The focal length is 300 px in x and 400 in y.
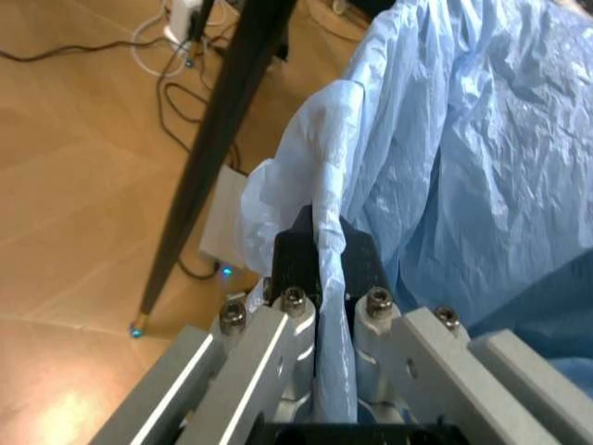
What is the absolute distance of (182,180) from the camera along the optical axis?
444 millimetres

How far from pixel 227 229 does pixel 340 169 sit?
81.8 centimetres

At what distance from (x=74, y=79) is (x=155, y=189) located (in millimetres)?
354

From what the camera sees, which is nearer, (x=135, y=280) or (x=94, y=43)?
(x=135, y=280)

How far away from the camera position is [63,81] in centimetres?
87.3

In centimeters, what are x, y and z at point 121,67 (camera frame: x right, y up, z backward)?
(-57.9, 39.8, -99.0)

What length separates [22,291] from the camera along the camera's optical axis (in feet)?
2.143

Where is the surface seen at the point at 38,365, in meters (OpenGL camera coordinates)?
(-0.537, -0.218, -0.620)

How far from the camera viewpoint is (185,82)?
1.098m

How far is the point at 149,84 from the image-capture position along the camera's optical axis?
39.99 inches

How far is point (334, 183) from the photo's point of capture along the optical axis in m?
0.111

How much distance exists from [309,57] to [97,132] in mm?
1073

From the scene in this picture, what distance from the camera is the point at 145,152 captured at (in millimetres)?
917

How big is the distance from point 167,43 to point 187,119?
0.277 meters

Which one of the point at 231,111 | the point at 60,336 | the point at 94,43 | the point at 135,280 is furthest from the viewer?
the point at 94,43

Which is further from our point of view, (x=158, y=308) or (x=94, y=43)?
(x=94, y=43)

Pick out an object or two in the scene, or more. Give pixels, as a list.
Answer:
- crinkly light-blue bag (462, 167)

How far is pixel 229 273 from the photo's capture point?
90.1cm
